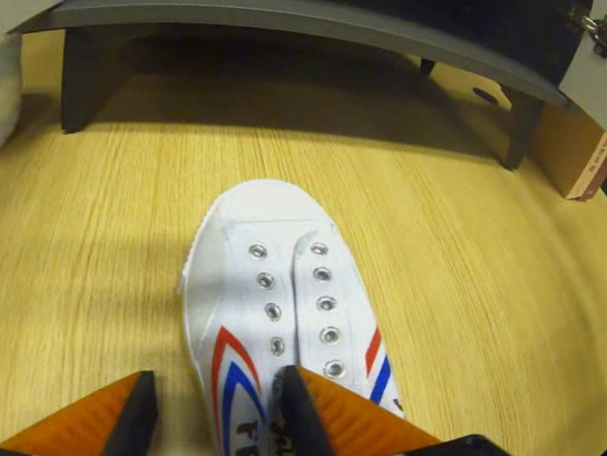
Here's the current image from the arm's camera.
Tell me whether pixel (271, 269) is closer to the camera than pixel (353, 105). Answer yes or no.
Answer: yes
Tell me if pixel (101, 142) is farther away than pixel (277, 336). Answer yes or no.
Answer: yes
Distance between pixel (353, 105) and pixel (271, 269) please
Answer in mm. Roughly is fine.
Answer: 300 mm
